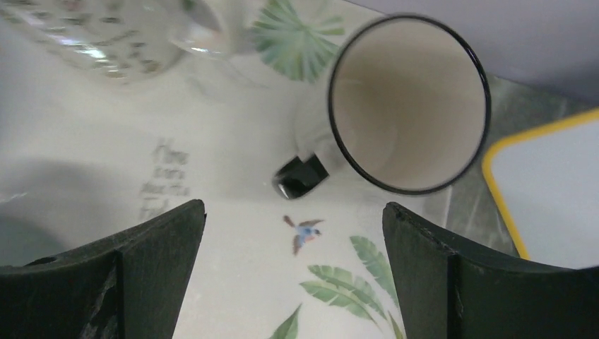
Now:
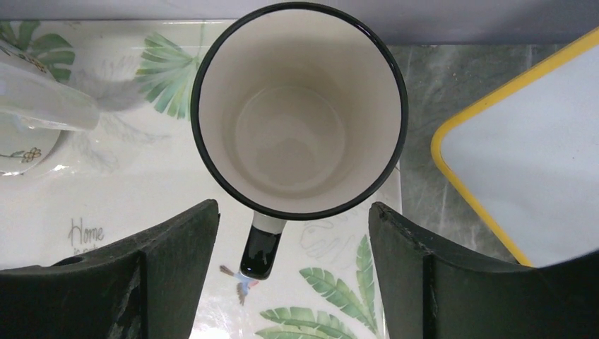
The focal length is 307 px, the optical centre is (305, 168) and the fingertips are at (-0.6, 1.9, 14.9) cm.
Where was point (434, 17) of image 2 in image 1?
[508, 53]
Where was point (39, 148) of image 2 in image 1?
[161, 63]
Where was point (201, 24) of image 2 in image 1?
out of view
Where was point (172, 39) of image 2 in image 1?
[293, 4]
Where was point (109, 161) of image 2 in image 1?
[209, 94]
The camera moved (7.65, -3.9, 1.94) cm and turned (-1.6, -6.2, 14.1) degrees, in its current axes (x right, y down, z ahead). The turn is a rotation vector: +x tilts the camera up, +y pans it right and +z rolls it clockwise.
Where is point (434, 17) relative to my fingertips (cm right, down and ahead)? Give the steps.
Match in image 1: (508, 53)
Lens distortion: small
With the camera's turn undone = (508, 53) rotated by (1.6, 6.2, -14.1) degrees = (523, -21)
Disparity in x = 523 - 434 = 89 px
Pixels from centre = 523 - 305 = 218 px
Depth = (focal length × move right - pixels from centre × move ahead) / disparity = (307 × 7.65 - 218 × 1.94) / 89 = (2348.55 - 422.92) / 89 = 1925.63 / 89 = 21.6 cm
Right of the camera ≈ 9.3 cm
Down from the camera ≈ -10.8 cm
Offset = (right, down, depth) - fingertips = (9.3, -10.8, 21.6) - (-0.6, 1.9, 14.9) = (9.9, -12.7, 6.7) cm
Is that point where the fingertips would close? no
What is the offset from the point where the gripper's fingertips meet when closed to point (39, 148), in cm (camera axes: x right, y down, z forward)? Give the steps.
Match in image 1: (161, 63)
Lens distortion: small
With the camera's turn undone = (161, 63) rotated by (1.6, 6.2, -14.1) degrees = (177, 92)
Disparity in x = 177 - 39 = 138 px
Pixels from centre = 177 - 305 = -128 px
Depth = (focal length × move right - pixels from centre × move ahead) / disparity = (307 × 7.65 - (-128) × 1.94) / 138 = (2348.55 - (-248.32)) / 138 = 2596.87 / 138 = 18.8 cm
Right of the camera ≈ -16.5 cm
Down from the camera ≈ -1.2 cm
Offset = (right, down, depth) - fingertips = (-16.5, -1.2, 18.8) - (-0.6, 1.9, 14.9) = (-15.9, -3.1, 3.9) cm
Is that point where the fingertips would close? no
